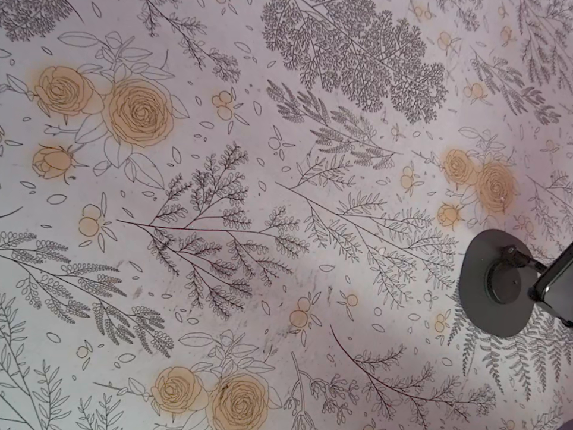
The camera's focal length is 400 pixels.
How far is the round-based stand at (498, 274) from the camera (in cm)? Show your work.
True span ~ 8.0 cm
Endpoints: (489, 332), (506, 232)
Apparent span = sqrt((506 - 489)**2 + (332 - 232)**2) = 101 px
Distance from the camera = focal length * true span / apparent span = 400 * 8.0 / 101 = 31.7 cm
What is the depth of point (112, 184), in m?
0.233
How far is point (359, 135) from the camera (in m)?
0.290
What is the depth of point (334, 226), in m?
0.280
